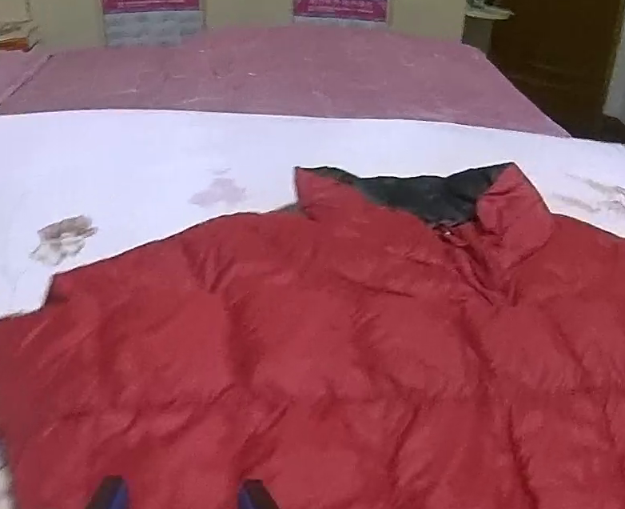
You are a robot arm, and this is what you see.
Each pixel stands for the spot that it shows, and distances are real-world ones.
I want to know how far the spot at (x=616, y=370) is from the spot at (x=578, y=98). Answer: The distance is about 322.5 cm.
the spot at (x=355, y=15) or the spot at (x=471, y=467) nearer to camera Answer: The nearer one is the spot at (x=471, y=467).
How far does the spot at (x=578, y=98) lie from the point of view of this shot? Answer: Depth: 304.5 cm.
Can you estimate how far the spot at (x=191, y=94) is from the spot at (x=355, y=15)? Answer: ~121.1 cm
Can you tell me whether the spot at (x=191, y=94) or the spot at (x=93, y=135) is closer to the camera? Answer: The spot at (x=93, y=135), by the look of it.
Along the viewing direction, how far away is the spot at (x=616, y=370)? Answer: I'd estimate 28.2 cm.
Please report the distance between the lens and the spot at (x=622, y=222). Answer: That's 46.4 cm.
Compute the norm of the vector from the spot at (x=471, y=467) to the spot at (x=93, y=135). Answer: Around 39.4 cm, point to point.
